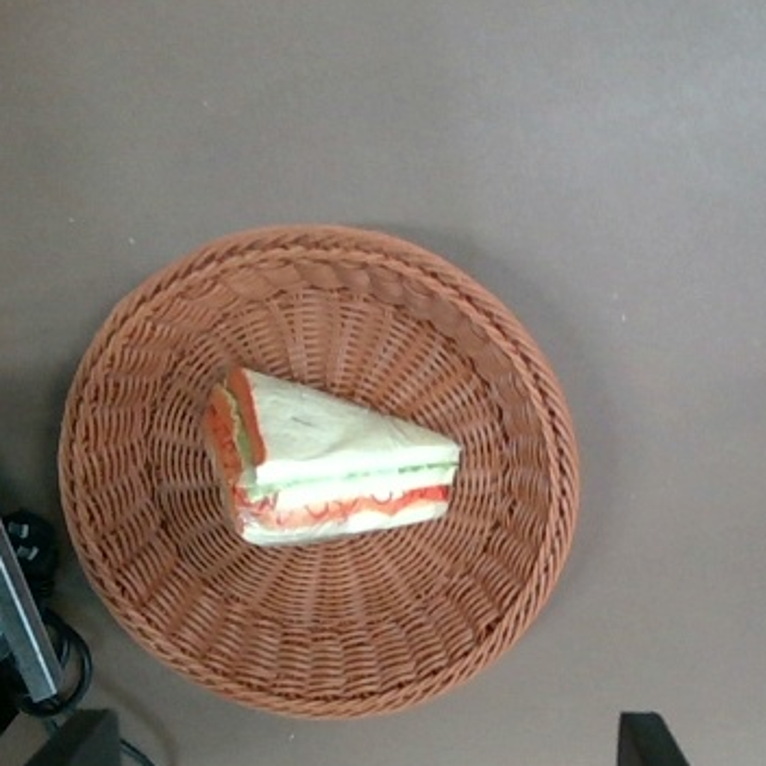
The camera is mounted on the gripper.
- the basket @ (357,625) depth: 54.6 centimeters
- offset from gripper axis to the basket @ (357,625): 3.8 centimeters left, then 12.2 centimeters down
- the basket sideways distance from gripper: 3.8 centimeters left
